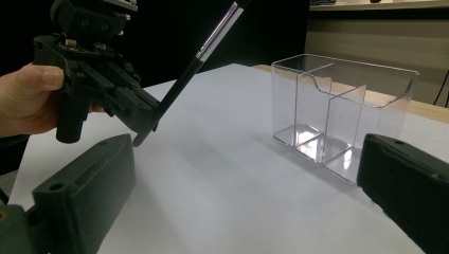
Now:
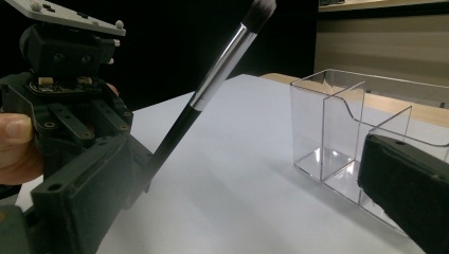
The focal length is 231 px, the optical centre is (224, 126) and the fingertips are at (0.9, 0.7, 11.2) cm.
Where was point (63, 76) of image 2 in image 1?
[83, 41]
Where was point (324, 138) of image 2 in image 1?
[297, 112]
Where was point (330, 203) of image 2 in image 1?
[300, 165]
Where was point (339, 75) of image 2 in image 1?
[313, 59]
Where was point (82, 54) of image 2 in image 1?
[102, 23]
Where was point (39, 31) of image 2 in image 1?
[71, 1]
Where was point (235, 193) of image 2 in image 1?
[222, 155]
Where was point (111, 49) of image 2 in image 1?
[123, 22]
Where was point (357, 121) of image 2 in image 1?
[322, 92]
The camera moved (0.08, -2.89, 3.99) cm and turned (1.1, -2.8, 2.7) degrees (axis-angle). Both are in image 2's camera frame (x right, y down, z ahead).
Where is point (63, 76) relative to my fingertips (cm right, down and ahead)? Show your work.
Match in image 1: (83, 41)
Lens distortion: small
With the camera's turn undone = (83, 41) rotated by (-1.1, 2.8, -2.7) degrees = (95, 55)
Shift in x = 95 − 63 = 32 px
Pixels from centre = 95 − 224 = -129 px
Depth = (focal length × move right − pixels from centre × move ahead) ÷ shift = (231 × 0.08 − (-129) × 3.99) ÷ 32 = (18.48 − (-514.71)) ÷ 32 = 533.19 ÷ 32 = 16.7 cm
Right of the camera ≈ -11.8 cm
Down from the camera ≈ -3.7 cm
From the fingertips = (right, down, depth) − fingertips = (-11.8, -3.7, 16.7) − (0.9, 0.7, 11.2) = (-12.7, -4.4, 5.5) cm
Between the fingers? no
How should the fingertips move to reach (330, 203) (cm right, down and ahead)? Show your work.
Match in image 1: (300, 165)
Lens distortion: small
With the camera's turn undone = (300, 165) rotated by (-1.1, 2.8, -2.7) degrees = (315, 166)
Shift in y = 166 − 203 = -37 px
Pixels from centre = 166 − 126 = 40 px
Depth = (focal length × move down − pixels from centre × move ahead) ÷ shift = (231 × (-2.89) − 40 × 3.99) ÷ (-37) = (-667.59 − 159.6) ÷ (-37) = -827.19 ÷ (-37) = 22.4 cm
Right of the camera ≈ 10.5 cm
Down from the camera ≈ 7.6 cm
From the fingertips = (right, down, depth) − fingertips = (10.5, 7.6, 22.4) − (0.9, 0.7, 11.2) = (9.6, 6.9, 11.2) cm
Between the fingers? no
